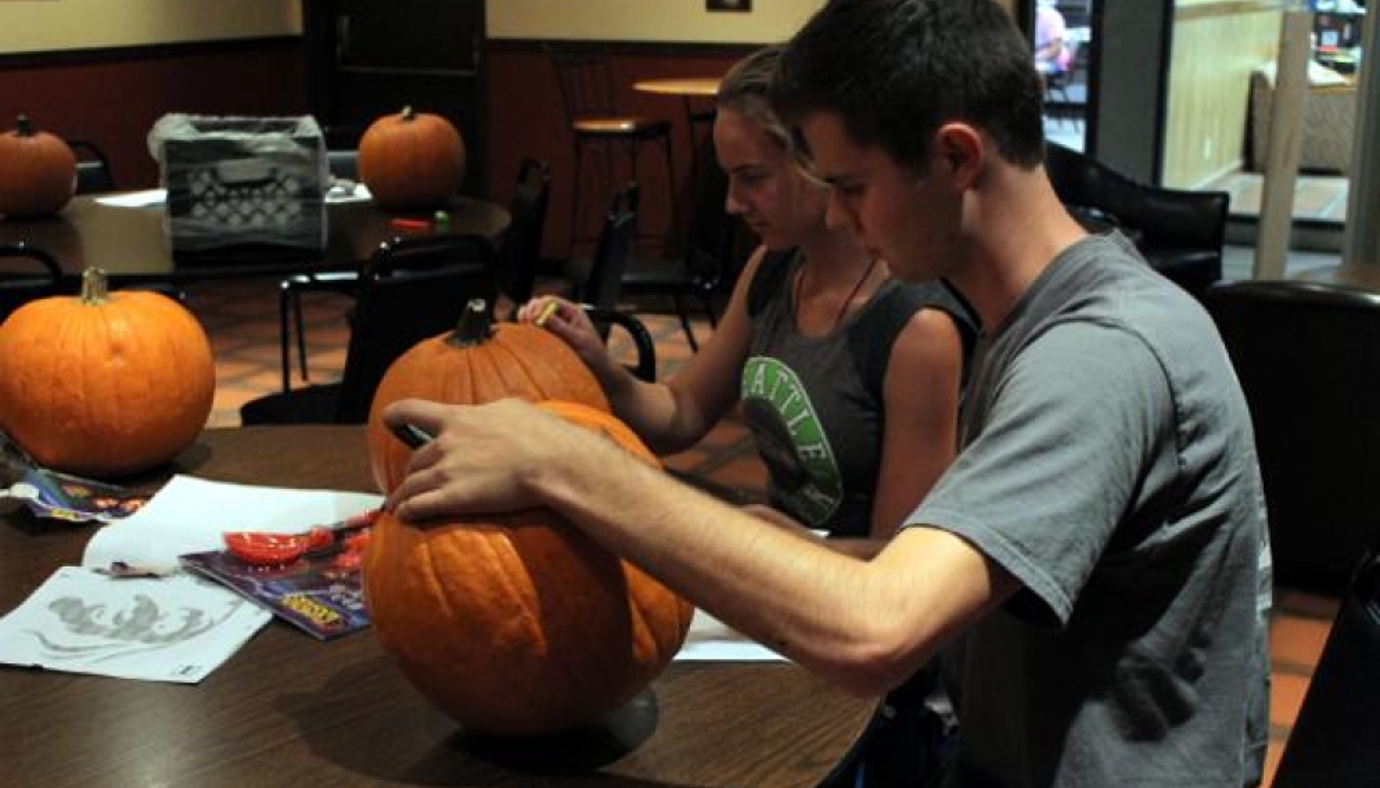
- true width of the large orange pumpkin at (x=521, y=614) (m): 0.3
